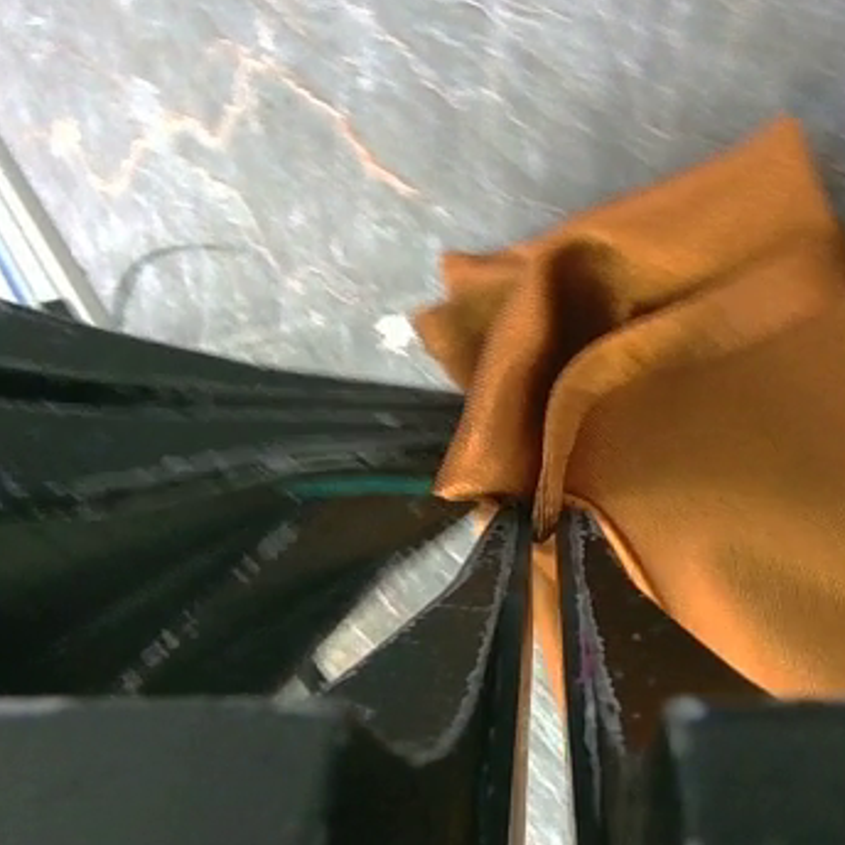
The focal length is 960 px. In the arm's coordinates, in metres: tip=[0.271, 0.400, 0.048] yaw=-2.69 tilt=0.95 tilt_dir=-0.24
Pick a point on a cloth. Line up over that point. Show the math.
Cloth: at (674, 367)
Going straight down, the gripper lands at: (545, 529)
Offset right in the image ≈ 0.010 m
Offset up in the image ≈ 0.024 m
Image right, in the arm's axes = (cos(yaw), sin(yaw)) = (cos(-2.69), sin(-2.69)) = (-0.900, -0.436)
Image up, in the arm's axes = (-sin(yaw), cos(yaw)) = (0.436, -0.900)
Move = offset right * image right + offset up * image up = 0.010 * (-0.900, -0.436) + 0.024 * (0.436, -0.900) = (0.001, -0.026) m
Goal = tip + move = (0.271, 0.400) + (0.001, -0.026) = (0.272, 0.374) m
Length of the move = sqrt(0.001^2 + (-0.026)^2) = 0.026 m
Lined up before moving (within 0.02 m)? 0.026 >= 0.02, so no
